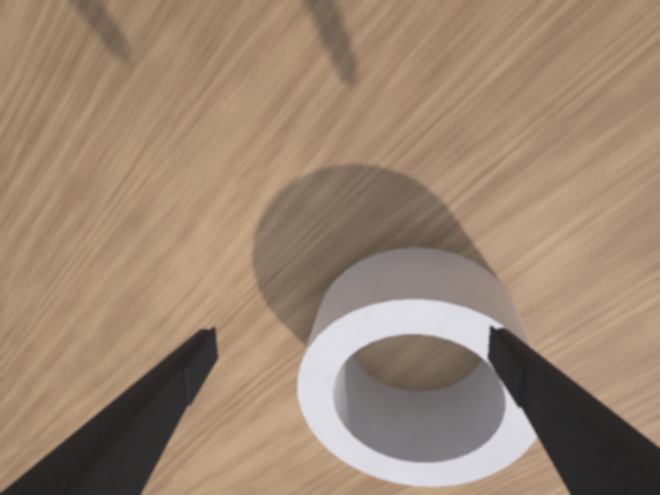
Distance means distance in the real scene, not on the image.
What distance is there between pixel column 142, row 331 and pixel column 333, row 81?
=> 18.8cm.
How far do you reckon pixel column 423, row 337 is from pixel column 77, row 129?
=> 20.7cm.
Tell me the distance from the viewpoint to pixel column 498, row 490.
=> 27.9cm.
